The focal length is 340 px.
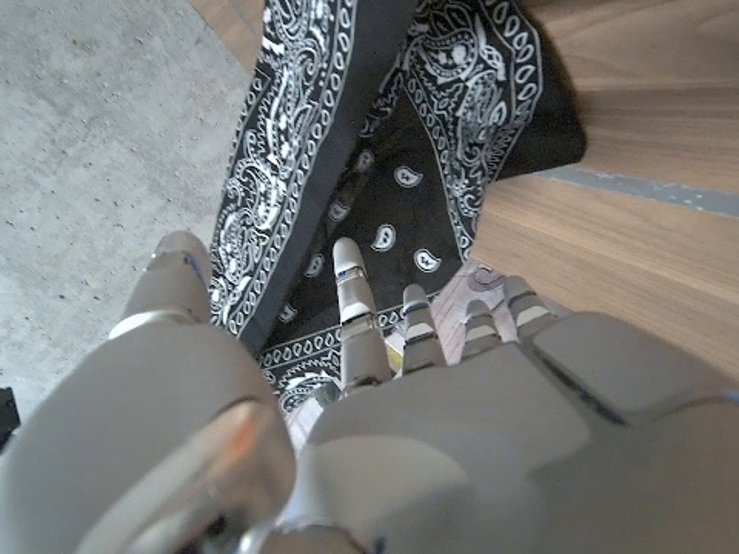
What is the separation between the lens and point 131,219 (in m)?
0.739

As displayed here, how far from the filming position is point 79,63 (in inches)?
25.34

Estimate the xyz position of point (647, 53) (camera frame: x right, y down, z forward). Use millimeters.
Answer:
(138, -102, 171)

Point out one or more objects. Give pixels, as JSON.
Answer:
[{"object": "bandana", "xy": [394, 140]}]

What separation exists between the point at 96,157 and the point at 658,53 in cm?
86.5

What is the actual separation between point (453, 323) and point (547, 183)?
1.139 feet

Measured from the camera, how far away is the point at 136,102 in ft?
2.266

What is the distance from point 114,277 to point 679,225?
3.059 feet

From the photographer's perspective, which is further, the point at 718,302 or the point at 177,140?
the point at 177,140

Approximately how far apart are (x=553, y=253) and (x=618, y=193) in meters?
0.147

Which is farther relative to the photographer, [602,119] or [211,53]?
[211,53]

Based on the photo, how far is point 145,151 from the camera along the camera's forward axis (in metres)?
0.718

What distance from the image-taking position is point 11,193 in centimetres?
65.2

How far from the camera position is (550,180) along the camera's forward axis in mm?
301

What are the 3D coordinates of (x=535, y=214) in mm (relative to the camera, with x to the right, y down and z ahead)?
(175, -60, 361)

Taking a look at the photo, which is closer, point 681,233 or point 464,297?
point 681,233

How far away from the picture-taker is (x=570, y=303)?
0.467 meters

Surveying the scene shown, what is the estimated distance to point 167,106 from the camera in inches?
28.05
